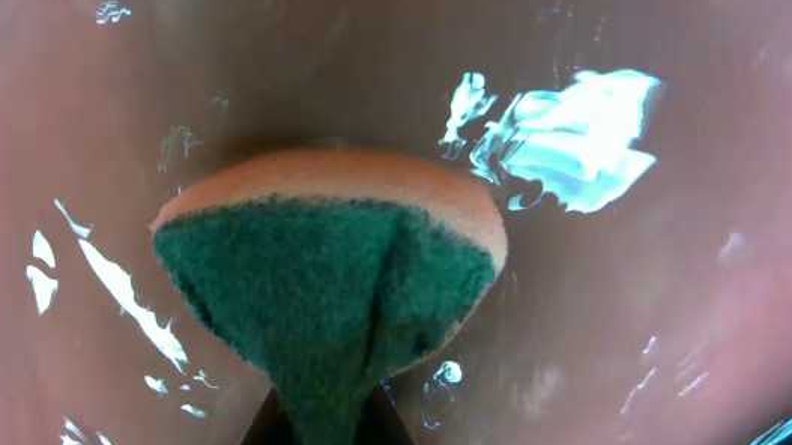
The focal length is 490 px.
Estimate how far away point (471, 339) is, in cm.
9.3
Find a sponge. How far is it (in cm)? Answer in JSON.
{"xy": [329, 247], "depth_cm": 6.7}
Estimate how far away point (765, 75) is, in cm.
7.5
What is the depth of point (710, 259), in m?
0.085
